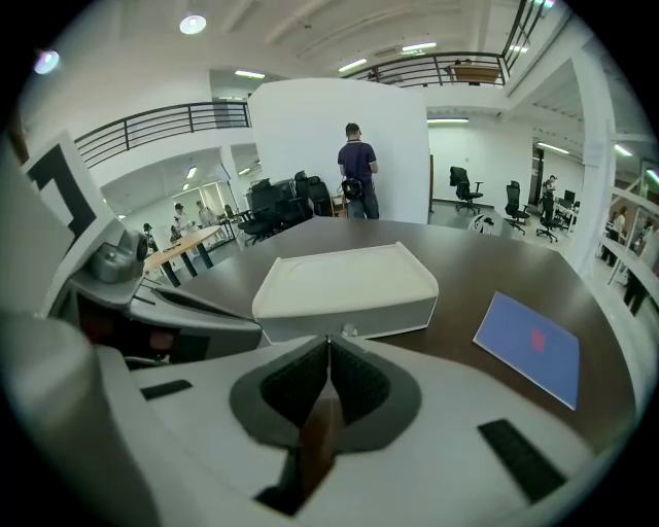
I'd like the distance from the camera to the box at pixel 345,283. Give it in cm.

From the lens, the box at pixel 345,283 is about 21.5 cm away.

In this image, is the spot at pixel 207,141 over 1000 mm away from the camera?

yes

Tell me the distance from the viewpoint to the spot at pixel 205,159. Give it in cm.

In camera coordinates, the spot at pixel 205,159 has a depth of 303.9 cm.

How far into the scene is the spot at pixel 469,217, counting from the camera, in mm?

Looking through the camera, the spot at pixel 469,217 is about 2687 mm away.

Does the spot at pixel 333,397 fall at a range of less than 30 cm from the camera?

yes

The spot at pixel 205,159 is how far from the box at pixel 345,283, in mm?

The Euclidean distance from the box at pixel 345,283 to the spot at pixel 205,159 measures 5205 mm.

